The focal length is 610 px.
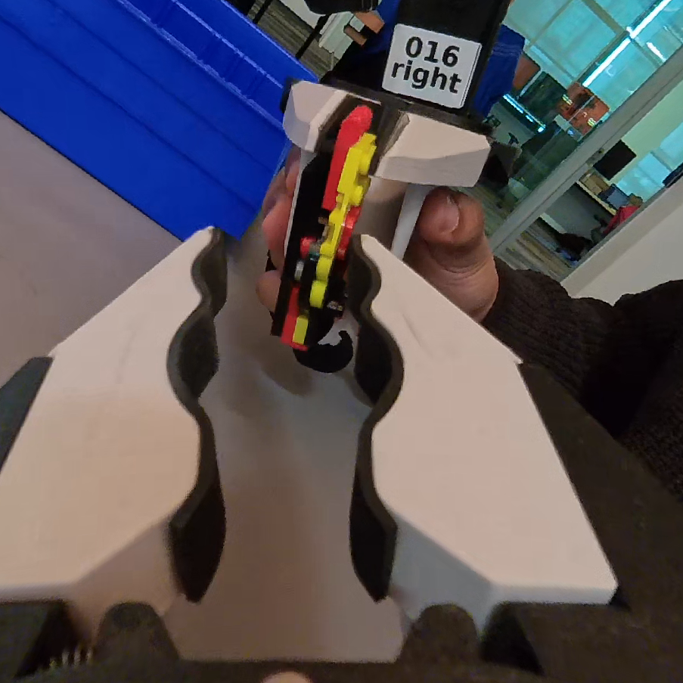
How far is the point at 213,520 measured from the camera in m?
0.072

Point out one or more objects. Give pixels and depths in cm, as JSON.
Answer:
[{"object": "grey table", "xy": [12, 199], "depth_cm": 29.7}, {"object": "lego assembly", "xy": [326, 238], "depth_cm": 14.6}, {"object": "blue bin", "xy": [12, 10], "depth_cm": 30.3}]

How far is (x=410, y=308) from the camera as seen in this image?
0.352ft

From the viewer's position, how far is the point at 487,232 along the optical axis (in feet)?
14.288

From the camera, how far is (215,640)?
21.9 centimetres

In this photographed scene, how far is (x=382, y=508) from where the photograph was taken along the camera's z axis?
7.4cm

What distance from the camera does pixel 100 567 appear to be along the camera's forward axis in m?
0.065

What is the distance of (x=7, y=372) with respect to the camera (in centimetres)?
22.9
